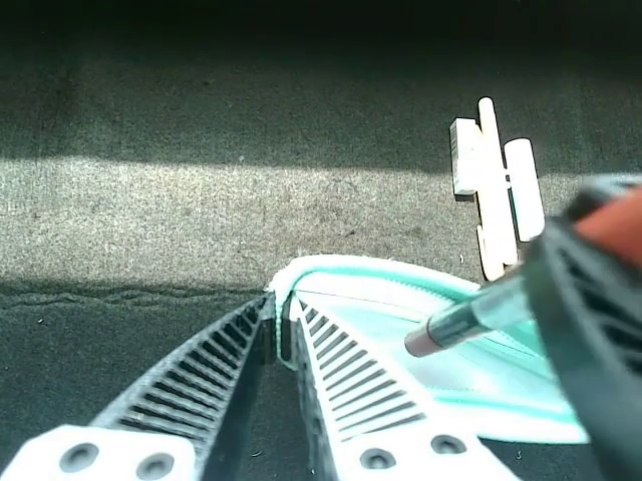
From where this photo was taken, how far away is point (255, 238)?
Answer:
Approx. 32.4 cm.
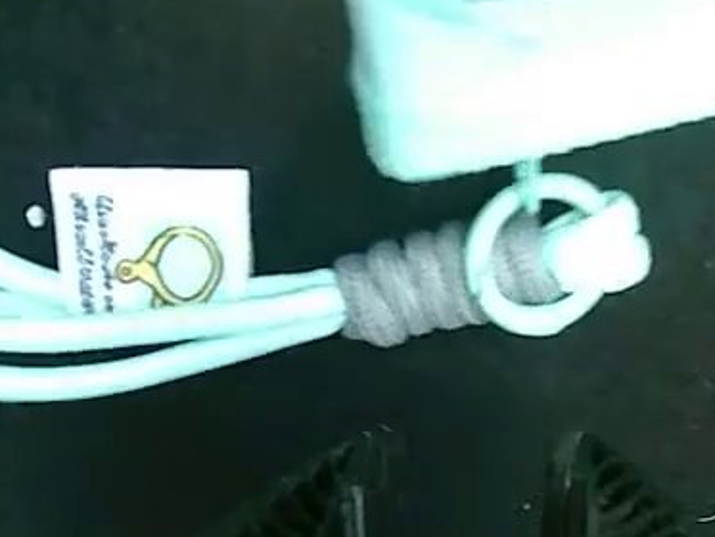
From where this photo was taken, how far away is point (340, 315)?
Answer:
Approx. 14.3 cm.
